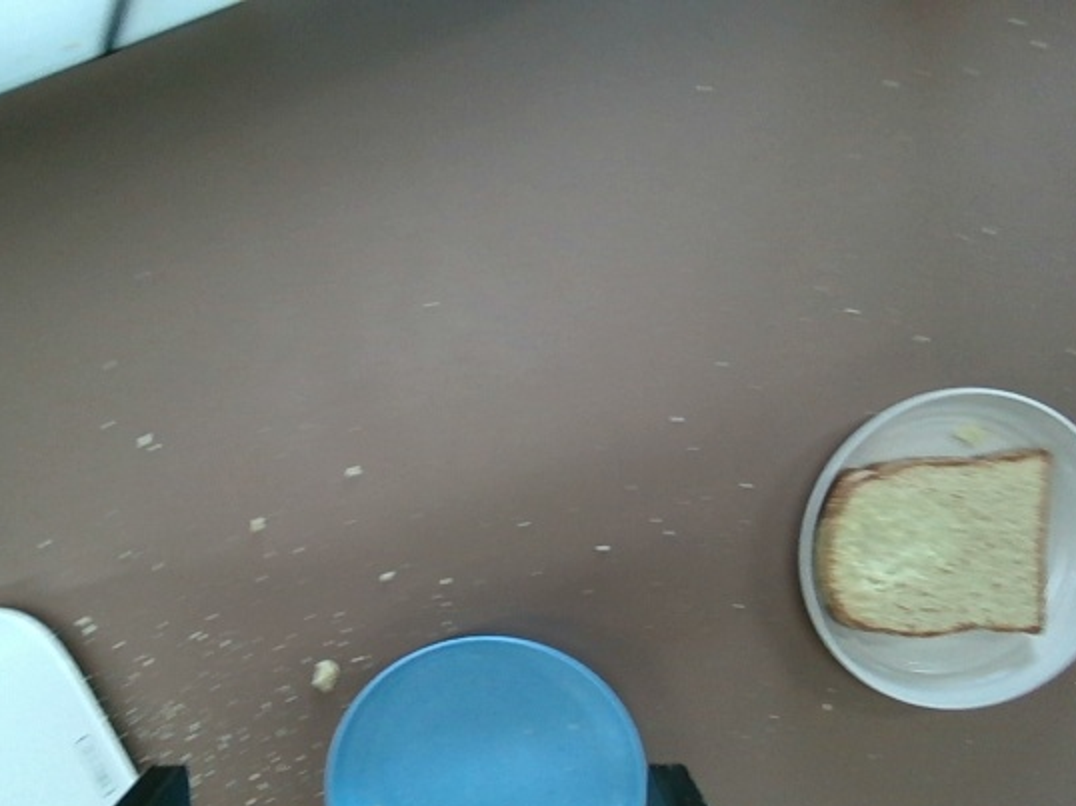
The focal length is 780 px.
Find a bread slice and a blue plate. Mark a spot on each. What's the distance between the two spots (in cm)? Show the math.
Bread slice: pixel (933, 541), depth ≈ 46.4 cm
Blue plate: pixel (489, 765), depth ≈ 49.6 cm
Offset in the image plane ≈ 30.4 cm
Depth offset = 49.6 − 46.4 = 3.2 cm
Straight-line distance = √(offset in the image plane² + depth offset²) = √(30.4² + 3.2²) = 30.6 cm
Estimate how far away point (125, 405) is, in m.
0.48
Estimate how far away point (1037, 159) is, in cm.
46.5
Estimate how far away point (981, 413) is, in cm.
46.8
